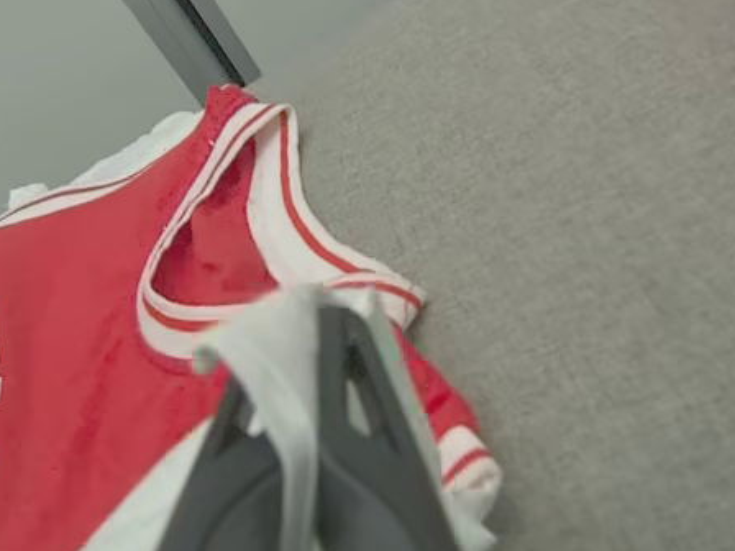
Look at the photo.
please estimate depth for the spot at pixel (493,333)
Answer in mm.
198 millimetres, roughly.

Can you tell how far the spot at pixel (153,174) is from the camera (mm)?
The spot at pixel (153,174) sits about 356 millimetres away.

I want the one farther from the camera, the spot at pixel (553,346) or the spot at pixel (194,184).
The spot at pixel (194,184) is further away.

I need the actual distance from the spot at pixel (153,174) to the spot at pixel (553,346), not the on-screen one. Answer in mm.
It's about 226 millimetres.

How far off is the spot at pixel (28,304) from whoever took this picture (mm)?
Roughly 306 millimetres.

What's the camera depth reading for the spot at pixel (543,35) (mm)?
Depth: 291 millimetres.

